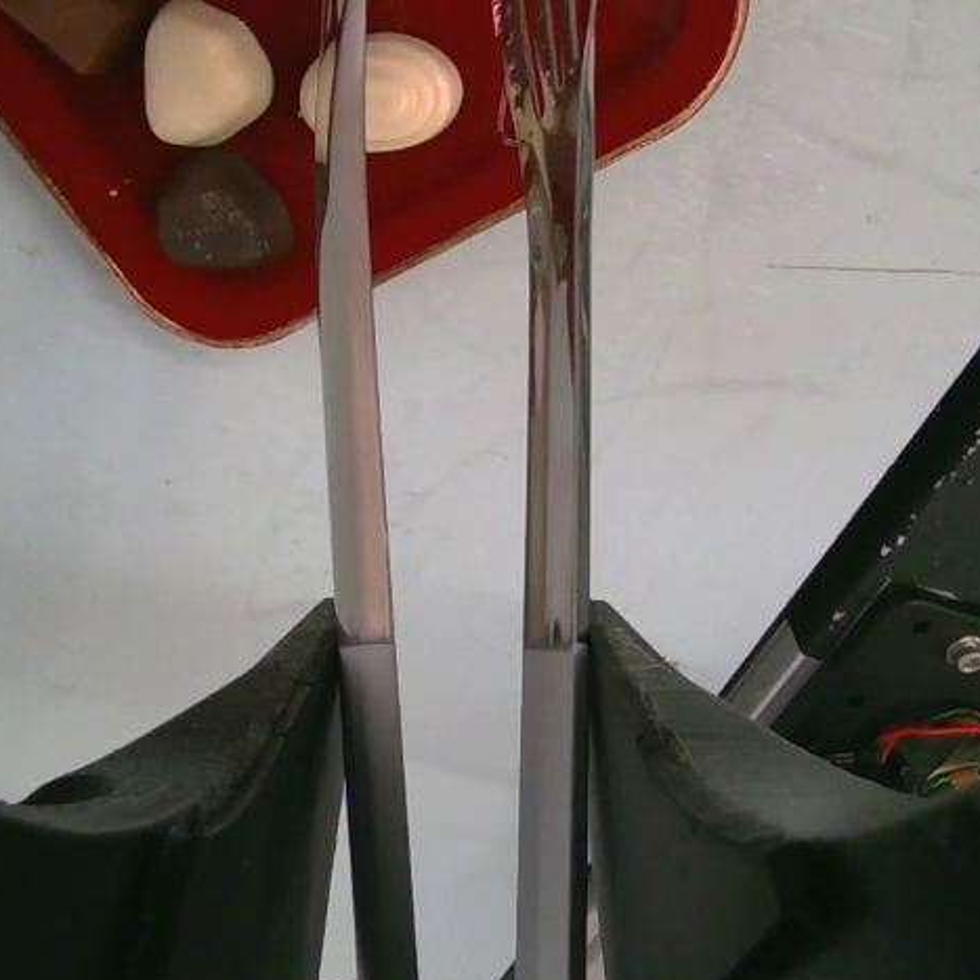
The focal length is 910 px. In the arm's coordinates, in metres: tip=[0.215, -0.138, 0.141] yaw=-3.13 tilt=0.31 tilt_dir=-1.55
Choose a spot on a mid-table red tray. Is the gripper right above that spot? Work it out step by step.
Mid-table red tray: at (445, 187)
Going straight down, the gripper lands at: (472, 316)
Error right in the picture ≈ -0.007 m
Error up in the picture ≈ 0.038 m
Picture right, in the arm's axes = (cos(yaw), sin(yaw)) = (cos(-3.13), sin(-3.13)) = (-1.000, -0.012)
Picture up, in the arm's axes = (-sin(yaw), cos(yaw)) = (0.012, -1.000)
Move = error right · picture right + error up · picture up = -0.007 · (-1.000, -0.012) + 0.038 · (0.012, -1.000) = (0.007, -0.038) m
Goal = tip + move = (0.215, -0.138) + (0.007, -0.038) = (0.222, -0.176) m
Distance to move = √(0.007² + (-0.038)²) = 0.039 m
Lined up (within 0.02 m)? 0.039 ≥ 0.02, so no
